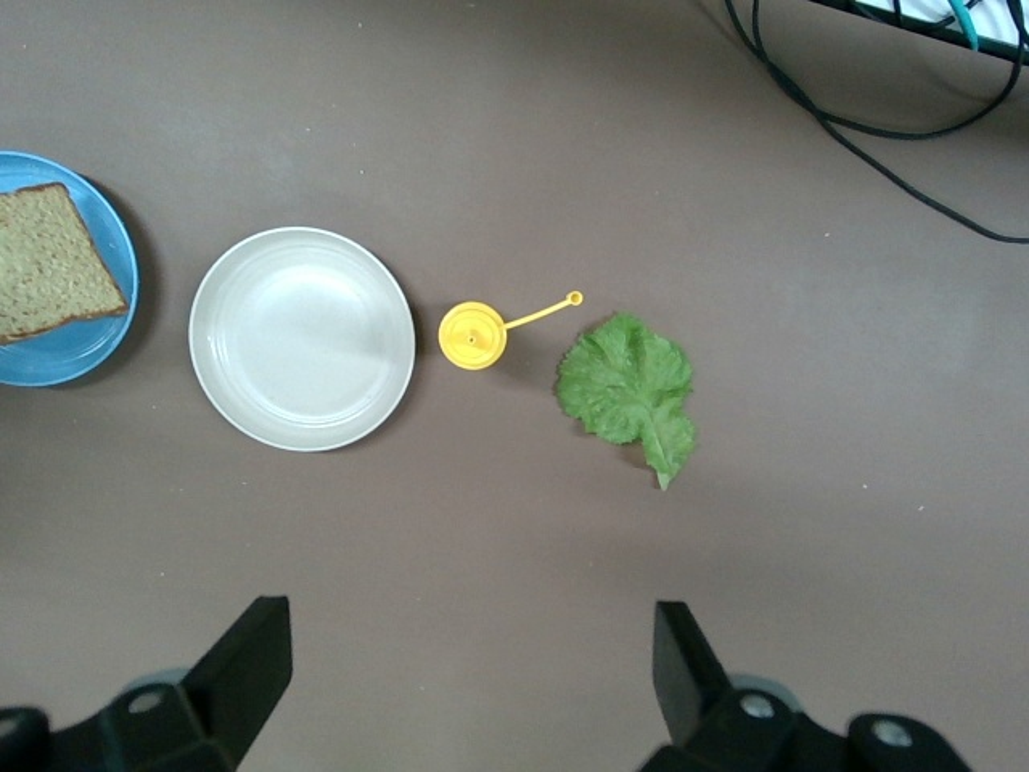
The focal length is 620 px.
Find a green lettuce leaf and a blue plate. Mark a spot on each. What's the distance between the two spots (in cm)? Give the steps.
Green lettuce leaf: pixel (623, 377), depth ≈ 57.7 cm
Blue plate: pixel (66, 353), depth ≈ 55.7 cm
Gap in the image plane ≈ 50.6 cm
Depth gap = 57.7 - 55.7 = 2.0 cm
Total distance = √(gap in the image plane² + depth gap²) = √(50.6² + 2.0²) = 50.6 cm
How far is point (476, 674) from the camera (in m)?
0.63
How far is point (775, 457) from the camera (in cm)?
60.9
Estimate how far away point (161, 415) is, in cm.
58.0
